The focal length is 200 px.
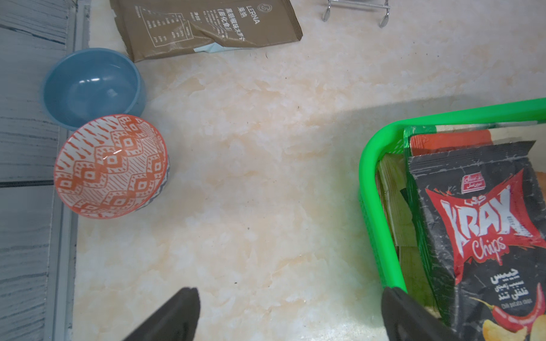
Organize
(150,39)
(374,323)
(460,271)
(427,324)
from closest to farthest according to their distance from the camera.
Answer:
(427,324), (460,271), (374,323), (150,39)

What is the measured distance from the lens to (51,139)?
0.964ft

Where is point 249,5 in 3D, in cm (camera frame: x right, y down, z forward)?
(-3.8, -26.5, 35.9)

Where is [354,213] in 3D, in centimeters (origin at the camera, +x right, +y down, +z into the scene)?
(11.7, 5.8, 28.2)

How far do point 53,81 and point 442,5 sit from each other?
0.665 meters

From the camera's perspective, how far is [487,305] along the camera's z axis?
0.548 ft

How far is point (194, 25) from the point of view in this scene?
0.326 meters

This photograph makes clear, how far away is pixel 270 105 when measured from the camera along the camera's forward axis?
0.322m

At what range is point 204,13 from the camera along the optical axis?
13.31 inches

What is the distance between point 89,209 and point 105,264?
7.4 cm

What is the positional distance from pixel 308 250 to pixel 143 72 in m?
0.353

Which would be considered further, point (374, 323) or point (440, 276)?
point (374, 323)

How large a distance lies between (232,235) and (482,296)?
0.265 metres

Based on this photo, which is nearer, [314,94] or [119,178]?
[119,178]

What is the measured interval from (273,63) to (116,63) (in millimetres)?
226

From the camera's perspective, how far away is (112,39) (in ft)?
1.128

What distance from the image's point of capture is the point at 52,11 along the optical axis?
35.7cm

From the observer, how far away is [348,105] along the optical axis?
12.89 inches

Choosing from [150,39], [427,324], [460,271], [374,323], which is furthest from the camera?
[150,39]

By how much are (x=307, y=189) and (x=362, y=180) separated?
0.096 metres

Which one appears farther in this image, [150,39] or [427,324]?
[150,39]

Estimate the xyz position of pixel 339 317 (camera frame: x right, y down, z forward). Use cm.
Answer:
(8.5, 17.6, 24.7)

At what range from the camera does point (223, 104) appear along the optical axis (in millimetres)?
319
